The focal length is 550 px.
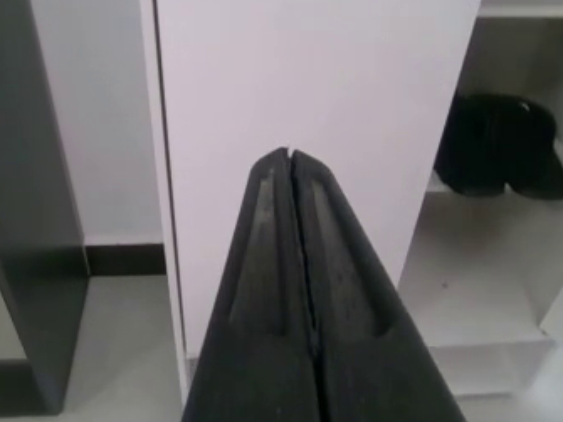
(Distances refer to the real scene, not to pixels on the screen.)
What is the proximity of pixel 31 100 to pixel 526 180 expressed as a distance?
0.582m

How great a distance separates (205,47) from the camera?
1.388 feet

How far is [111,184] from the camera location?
820 millimetres

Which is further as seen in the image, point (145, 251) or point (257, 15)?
point (145, 251)

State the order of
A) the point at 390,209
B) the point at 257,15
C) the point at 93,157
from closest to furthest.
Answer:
the point at 257,15 < the point at 390,209 < the point at 93,157

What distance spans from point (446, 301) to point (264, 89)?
45.0 centimetres

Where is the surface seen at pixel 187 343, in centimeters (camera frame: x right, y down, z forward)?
(-11.6, 16.3, 67.5)

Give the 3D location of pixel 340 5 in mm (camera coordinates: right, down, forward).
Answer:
(44, -154, 413)

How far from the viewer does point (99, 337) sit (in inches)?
32.87

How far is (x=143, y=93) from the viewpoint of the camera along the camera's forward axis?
0.730 metres

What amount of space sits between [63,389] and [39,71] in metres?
0.434

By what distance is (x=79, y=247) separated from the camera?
0.866 m

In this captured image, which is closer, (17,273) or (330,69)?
(330,69)

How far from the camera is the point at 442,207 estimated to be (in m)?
0.870

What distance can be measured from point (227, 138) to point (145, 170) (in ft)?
1.189

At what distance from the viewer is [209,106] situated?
0.459 meters

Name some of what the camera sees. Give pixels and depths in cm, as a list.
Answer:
- black slippers (503, 148): 65.7 cm

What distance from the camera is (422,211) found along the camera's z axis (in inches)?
34.12
